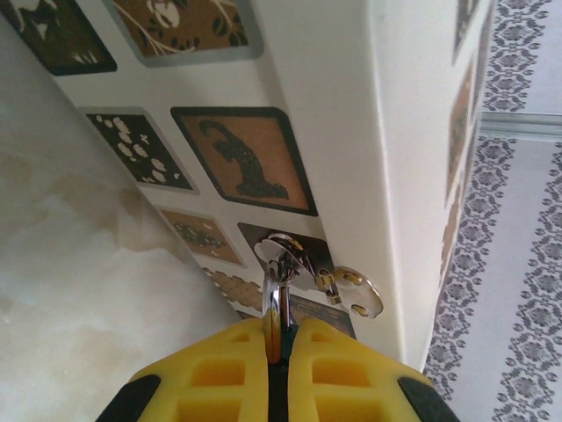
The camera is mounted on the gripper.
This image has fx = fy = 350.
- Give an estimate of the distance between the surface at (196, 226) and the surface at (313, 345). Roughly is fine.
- Approx. 6 cm
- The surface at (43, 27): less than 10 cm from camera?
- Yep
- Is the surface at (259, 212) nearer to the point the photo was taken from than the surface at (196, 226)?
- Yep
